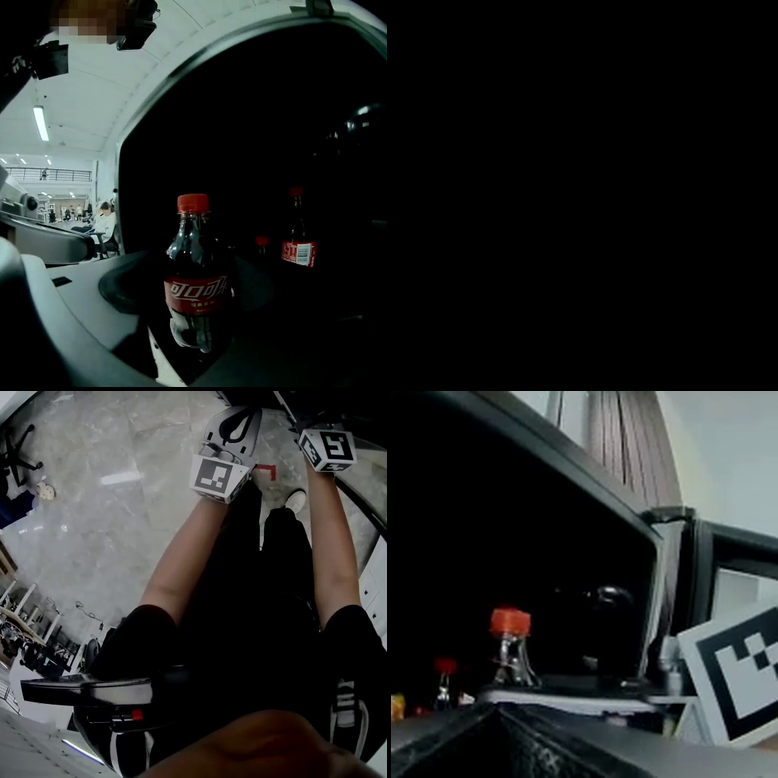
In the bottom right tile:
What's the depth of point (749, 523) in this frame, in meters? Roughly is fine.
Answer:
1.45 m
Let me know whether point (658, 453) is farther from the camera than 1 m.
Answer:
no
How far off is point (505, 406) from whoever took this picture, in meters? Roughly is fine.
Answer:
0.15 m
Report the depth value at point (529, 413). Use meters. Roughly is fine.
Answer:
0.17 m
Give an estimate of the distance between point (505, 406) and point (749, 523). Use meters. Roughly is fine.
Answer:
1.60 m
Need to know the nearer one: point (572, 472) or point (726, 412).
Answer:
point (572, 472)
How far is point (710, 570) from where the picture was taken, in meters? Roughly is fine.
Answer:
0.31 m
